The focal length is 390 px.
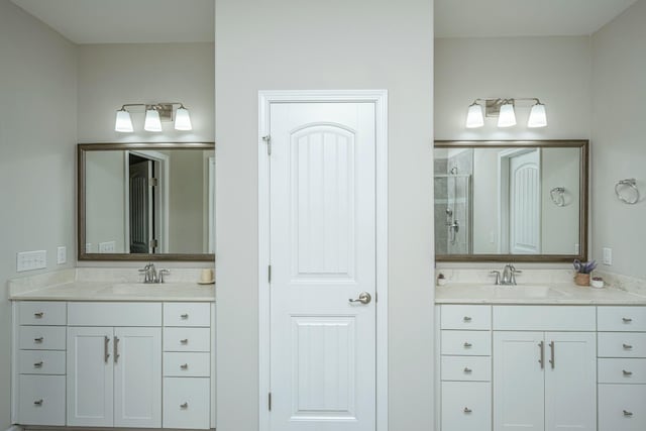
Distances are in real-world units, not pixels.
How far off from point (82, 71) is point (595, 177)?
158 inches

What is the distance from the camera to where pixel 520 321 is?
2.32 metres

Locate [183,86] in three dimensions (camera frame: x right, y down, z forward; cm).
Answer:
(-109, -101, 302)

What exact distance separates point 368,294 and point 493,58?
206cm

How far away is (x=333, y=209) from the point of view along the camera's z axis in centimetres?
228

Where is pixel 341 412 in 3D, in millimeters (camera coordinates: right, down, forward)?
(110, 1164, 2279)

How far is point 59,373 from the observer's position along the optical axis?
8.04ft

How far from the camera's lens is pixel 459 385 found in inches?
91.0

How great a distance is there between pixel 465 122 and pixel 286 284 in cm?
183

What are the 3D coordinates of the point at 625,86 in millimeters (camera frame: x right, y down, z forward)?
(2010, -859, 2562)

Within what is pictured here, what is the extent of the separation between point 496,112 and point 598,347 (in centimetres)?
171

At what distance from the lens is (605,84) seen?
275cm

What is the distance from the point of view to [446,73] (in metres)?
2.94

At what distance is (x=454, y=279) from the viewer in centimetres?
292

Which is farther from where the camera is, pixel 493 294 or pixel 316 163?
pixel 493 294

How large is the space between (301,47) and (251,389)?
2039 millimetres

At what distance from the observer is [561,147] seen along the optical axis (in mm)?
2898

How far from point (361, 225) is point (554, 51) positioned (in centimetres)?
210

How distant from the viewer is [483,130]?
2.93 m

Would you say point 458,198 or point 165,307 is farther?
point 458,198

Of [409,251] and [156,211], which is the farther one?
[156,211]
